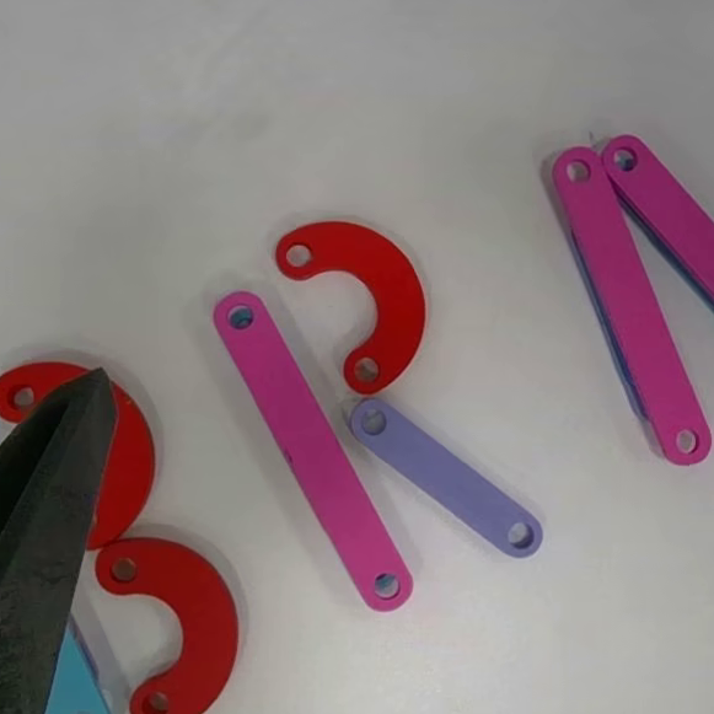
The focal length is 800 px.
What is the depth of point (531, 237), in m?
0.314
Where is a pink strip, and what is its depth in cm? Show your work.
Position in the image: (262, 358)
Opposite edges: (228, 296), (396, 606)
Apparent size = sqrt((396 - 228)^2 + (606 - 296)^2) = 353 px
True size: about 13.1 cm
Distance = focal length * true size / apparent size = 800 * 13.1 / 353 = 29.7 cm
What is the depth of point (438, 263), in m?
0.310
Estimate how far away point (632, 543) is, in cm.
31.2
